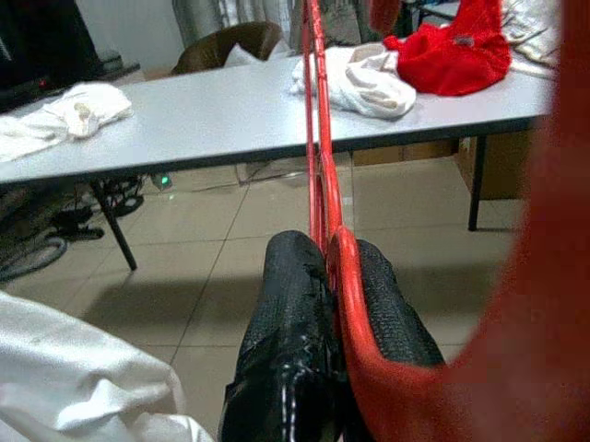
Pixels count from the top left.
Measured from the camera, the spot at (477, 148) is 120.1 cm away.
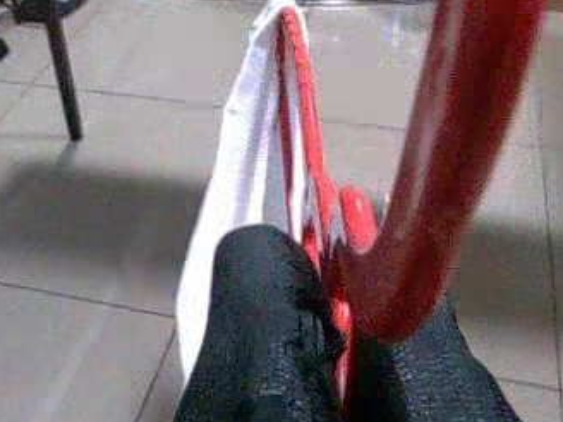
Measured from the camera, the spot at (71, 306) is 103.7 cm away.
